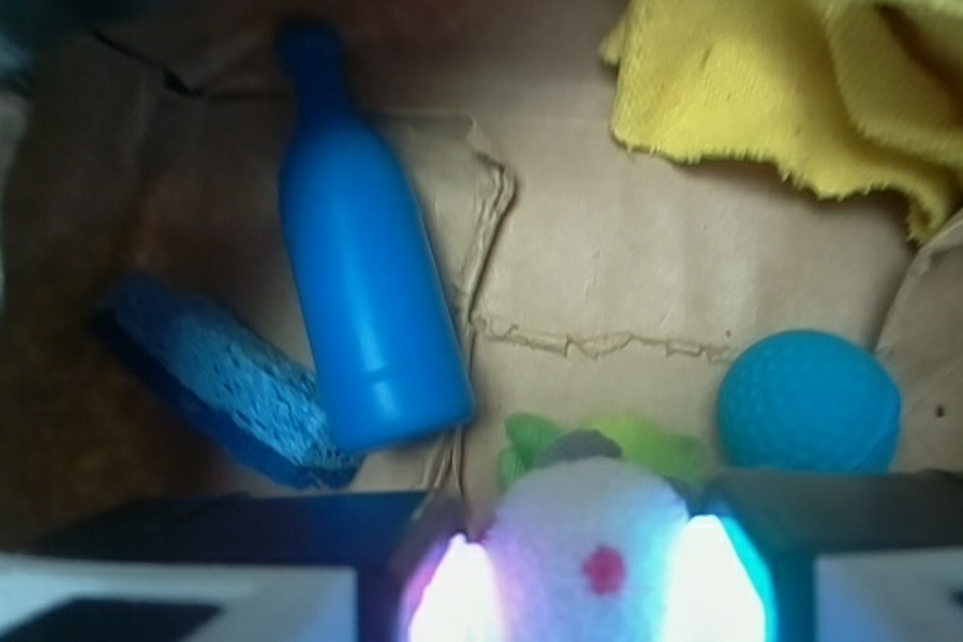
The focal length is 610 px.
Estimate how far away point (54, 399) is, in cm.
14.2
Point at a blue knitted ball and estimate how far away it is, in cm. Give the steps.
Position in the image: (810, 403)
Edge pixels: (718, 401), (901, 401)
Size in the image = 901 - 718 = 183 px
Real size ≈ 3.9 cm
Depth = focal length · real size / size in the image = 610 · 3.9 / 183 = 13.0 cm
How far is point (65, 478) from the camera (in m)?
0.145
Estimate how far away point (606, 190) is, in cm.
16.9
